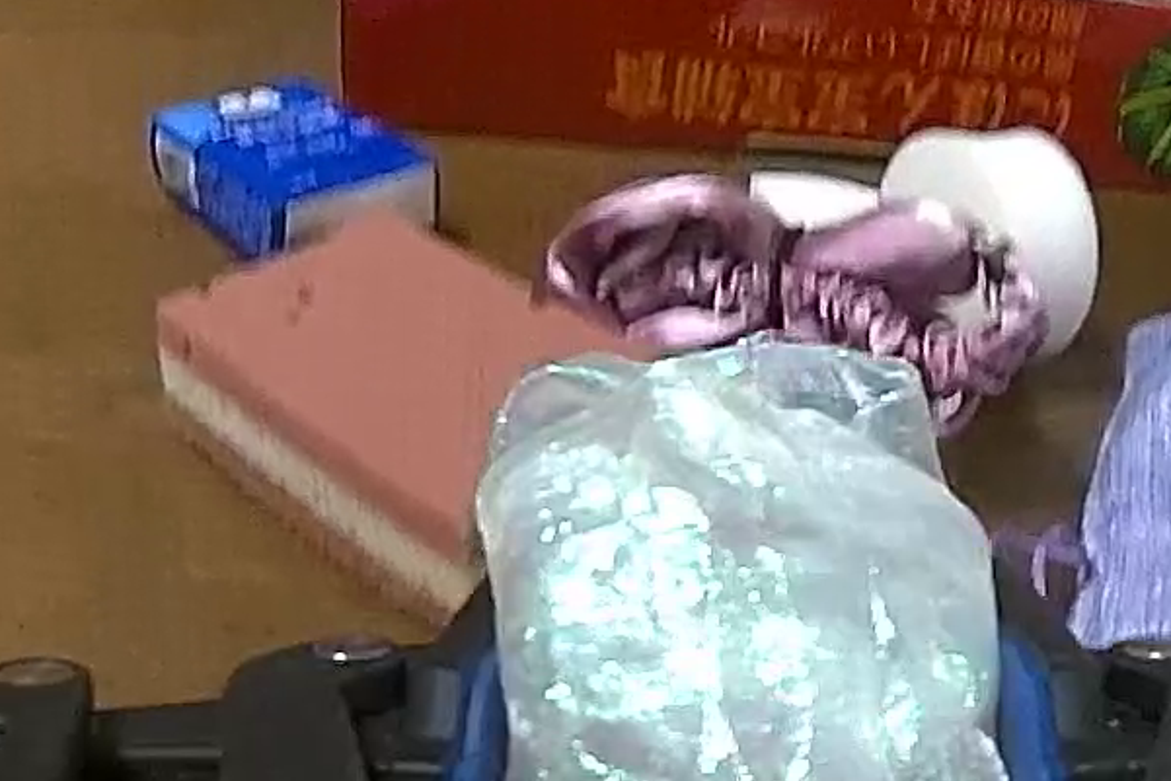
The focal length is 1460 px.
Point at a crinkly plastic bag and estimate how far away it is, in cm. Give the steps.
Location: (743, 583)
Edges: (501, 661), (996, 661)
Span in pixels = 996 − 501 = 495 px
Actual span ≈ 4.0 cm
Depth = focal length × actual span / span in pixels = 1460 × 4.0 / 495 = 11.8 cm
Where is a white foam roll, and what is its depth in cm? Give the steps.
Location: (1057, 215)
Edges: (934, 132), (1096, 293)
Span in pixels = √((1096 − 934)² + (293 − 132)²) = 228 px
Actual span ≈ 5.7 cm
Depth = focal length × actual span / span in pixels = 1460 × 5.7 / 228 = 36.5 cm
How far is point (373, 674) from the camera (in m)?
0.103
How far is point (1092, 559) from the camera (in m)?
0.294
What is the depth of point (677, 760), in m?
0.106
